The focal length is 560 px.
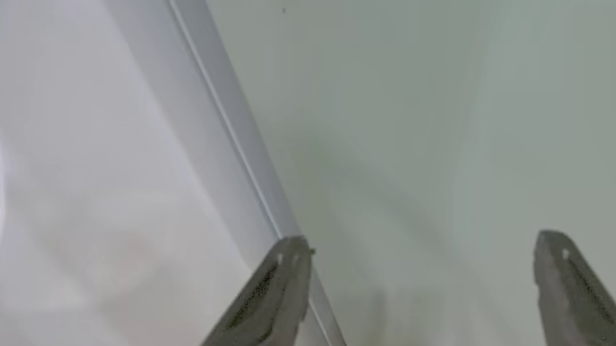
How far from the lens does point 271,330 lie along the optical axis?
0.083m

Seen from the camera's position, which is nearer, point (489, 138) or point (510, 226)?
point (489, 138)

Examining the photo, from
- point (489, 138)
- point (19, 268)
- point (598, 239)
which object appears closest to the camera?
point (489, 138)

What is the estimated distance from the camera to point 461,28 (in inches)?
8.94

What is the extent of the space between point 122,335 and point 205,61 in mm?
238

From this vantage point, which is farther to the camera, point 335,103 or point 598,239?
point 598,239

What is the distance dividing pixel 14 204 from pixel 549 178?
291 mm

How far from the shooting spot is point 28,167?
31.0 cm

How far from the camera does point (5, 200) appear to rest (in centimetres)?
33.2

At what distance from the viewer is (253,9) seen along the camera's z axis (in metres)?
0.235

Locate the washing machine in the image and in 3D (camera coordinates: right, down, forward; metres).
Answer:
[34,149], at (-0.133, -0.011, 0.300)

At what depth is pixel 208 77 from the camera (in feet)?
0.906

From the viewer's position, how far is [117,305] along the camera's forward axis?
0.392m

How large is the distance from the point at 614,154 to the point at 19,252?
1.138 ft

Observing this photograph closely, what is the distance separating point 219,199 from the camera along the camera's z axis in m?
0.314

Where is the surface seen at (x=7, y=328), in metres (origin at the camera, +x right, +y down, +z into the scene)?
(-0.209, 0.110, 0.430)

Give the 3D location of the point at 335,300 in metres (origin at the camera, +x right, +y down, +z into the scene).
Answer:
(0.019, 0.085, 0.367)
